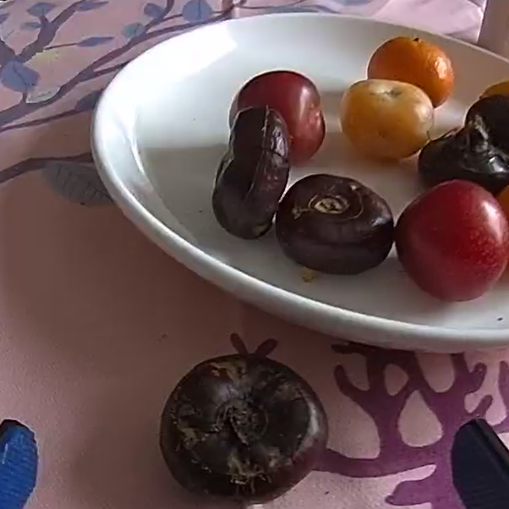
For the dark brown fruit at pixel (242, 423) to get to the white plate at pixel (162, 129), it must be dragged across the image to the left.
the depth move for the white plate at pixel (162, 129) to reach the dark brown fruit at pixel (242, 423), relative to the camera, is closer
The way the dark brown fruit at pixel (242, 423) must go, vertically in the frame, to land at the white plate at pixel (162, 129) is up.
